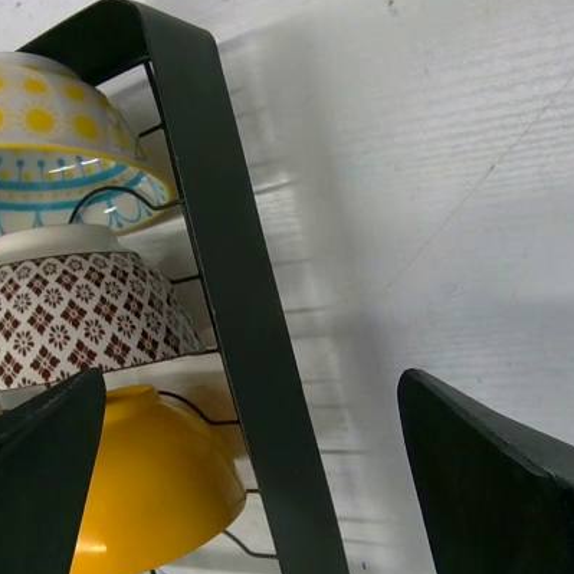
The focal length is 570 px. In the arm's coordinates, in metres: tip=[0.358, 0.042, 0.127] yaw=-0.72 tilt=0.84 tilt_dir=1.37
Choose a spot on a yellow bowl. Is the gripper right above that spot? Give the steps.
Yellow bowl: pixel (166, 491)
Going straight down, the gripper lands at: (380, 313)
Error right in the image: about -0.056 m
Error up in the image: about -0.061 m
Image right, in the arm's axes = (cos(yaw), sin(yaw)) = (cos(-0.72), sin(-0.72)) = (0.752, -0.659)
Image up, in the arm's axes = (-sin(yaw), cos(yaw)) = (0.659, 0.752)
Move = error right * image right + error up * image up = -0.056 * (0.752, -0.659) + (-0.061) * (0.659, 0.752) = (-0.082, -0.009) m
Target = tip + move = (0.358, 0.042) + (-0.082, -0.009) = (0.276, 0.033) m
Length of the move = sqrt((-0.082)^2 + (-0.009)^2) = 0.082 m
Lined up (within 0.02 m)? 0.082 >= 0.02, so no
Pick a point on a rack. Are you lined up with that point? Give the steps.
Rack: pixel (118, 35)
Going straight down, the gripper lands at: (380, 313)
Error right in the image: about -0.093 m
Error up in the image: about 0.114 m
Image right, in the arm's axes = (cos(yaw), sin(yaw)) = (cos(-0.72), sin(-0.72)) = (0.752, -0.659)
Image up, in the arm's axes = (-sin(yaw), cos(yaw)) = (0.659, 0.752)
Move = error right * image right + error up * image up = -0.093 * (0.752, -0.659) + 0.114 * (0.659, 0.752) = (0.005, 0.147) m
Target = tip + move = (0.358, 0.042) + (0.005, 0.147) = (0.363, 0.189) m
Length of the move = sqrt(0.005^2 + 0.147^2) = 0.147 m
Lined up (within 0.02 m)? 0.147 >= 0.02, so no
